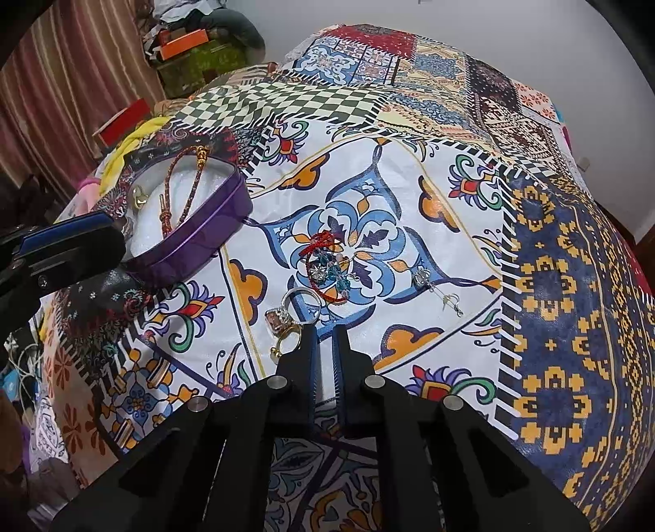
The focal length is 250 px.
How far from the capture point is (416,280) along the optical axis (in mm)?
136

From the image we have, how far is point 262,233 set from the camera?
0.525ft

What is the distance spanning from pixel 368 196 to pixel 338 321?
3.21 inches

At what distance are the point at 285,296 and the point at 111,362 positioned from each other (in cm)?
12.3

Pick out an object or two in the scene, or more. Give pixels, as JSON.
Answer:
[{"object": "gold ring", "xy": [284, 339]}, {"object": "pink-stoned ring", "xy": [276, 317]}]

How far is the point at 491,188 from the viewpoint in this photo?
143mm

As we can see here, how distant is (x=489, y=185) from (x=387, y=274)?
4.12 inches

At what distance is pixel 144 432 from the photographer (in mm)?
88

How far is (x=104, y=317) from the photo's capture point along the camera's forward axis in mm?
124

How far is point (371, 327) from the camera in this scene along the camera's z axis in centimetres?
12.6

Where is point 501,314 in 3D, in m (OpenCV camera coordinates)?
(0.096, 0.023, 0.107)

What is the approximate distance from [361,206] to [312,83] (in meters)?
0.411

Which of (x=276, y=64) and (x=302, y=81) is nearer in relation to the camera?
(x=302, y=81)

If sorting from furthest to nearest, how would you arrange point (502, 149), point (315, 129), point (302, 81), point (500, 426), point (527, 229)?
point (302, 81)
point (502, 149)
point (315, 129)
point (527, 229)
point (500, 426)

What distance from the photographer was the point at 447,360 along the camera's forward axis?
105mm

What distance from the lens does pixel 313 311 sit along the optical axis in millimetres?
132

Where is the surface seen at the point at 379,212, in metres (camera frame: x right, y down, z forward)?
(0.038, -0.036, 0.152)

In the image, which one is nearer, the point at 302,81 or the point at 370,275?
the point at 370,275
